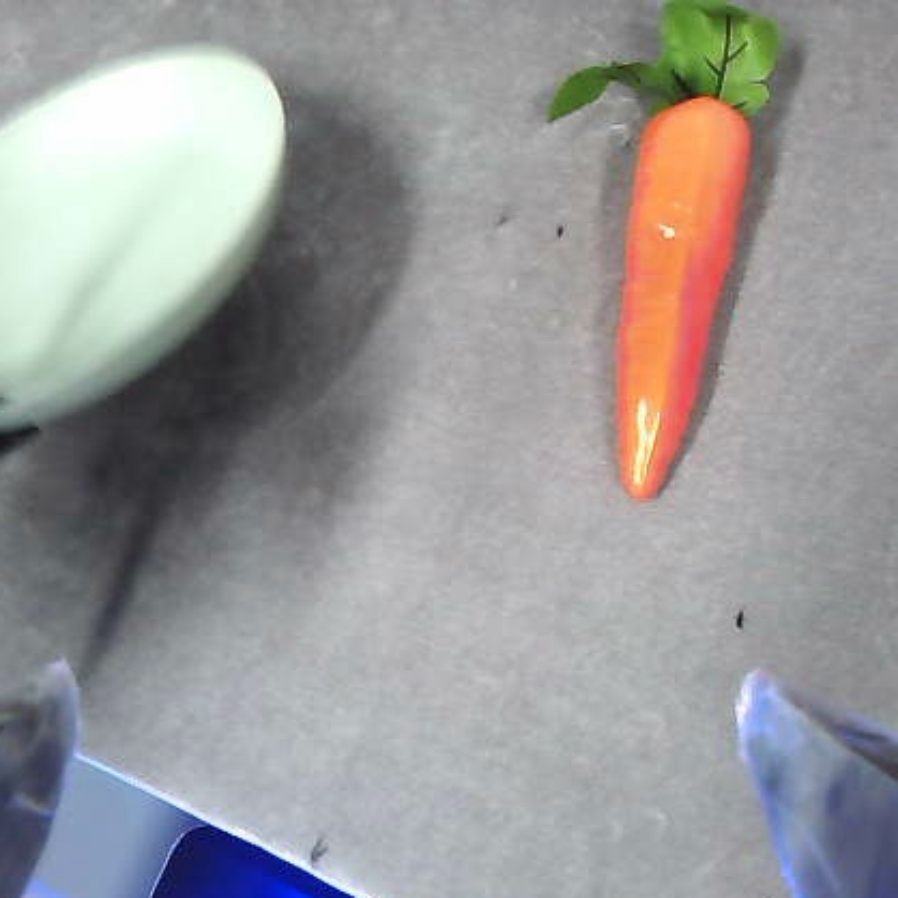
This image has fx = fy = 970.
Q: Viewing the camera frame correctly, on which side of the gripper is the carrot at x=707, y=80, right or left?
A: right
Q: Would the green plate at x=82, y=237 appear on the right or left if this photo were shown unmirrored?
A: left
